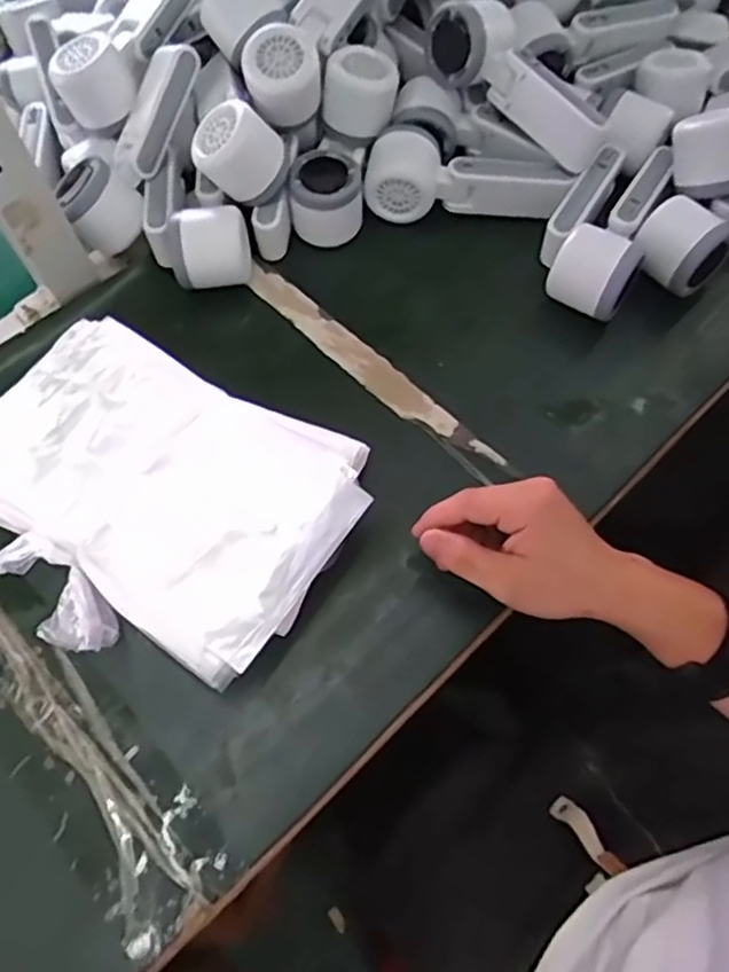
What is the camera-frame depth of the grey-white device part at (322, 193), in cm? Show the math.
Edge pixels: (326, 149), (326, 248)
Physical span parallel to the image plane ≈ 8.0 cm
Apparent span = 248 - 149 = 99 px
Focal length ≈ 710 px
Distance = focal length × physical span / apparent span = 710 × 8.0 / 99 = 57.4 cm
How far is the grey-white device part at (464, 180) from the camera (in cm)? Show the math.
Edge pixels: (367, 164), (554, 211)
Physical span parallel to the image plane ≈ 15.4 cm
Apparent span = √((554 - 367)² + (211 - 164)²) = 193 px
Distance = focal length × physical span / apparent span = 710 × 15.4 / 193 = 56.7 cm
